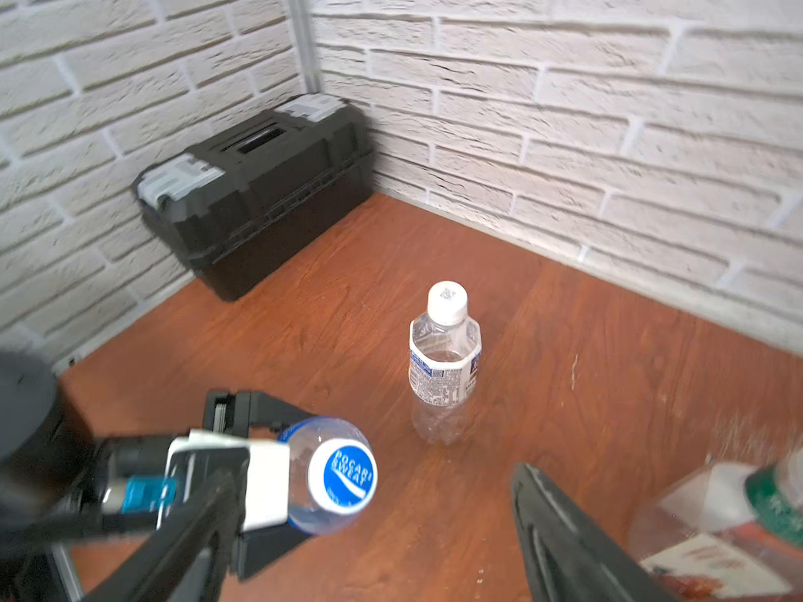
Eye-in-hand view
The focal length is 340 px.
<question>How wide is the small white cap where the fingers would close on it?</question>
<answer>~34 mm.</answer>
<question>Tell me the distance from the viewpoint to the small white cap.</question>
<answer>~295 mm.</answer>
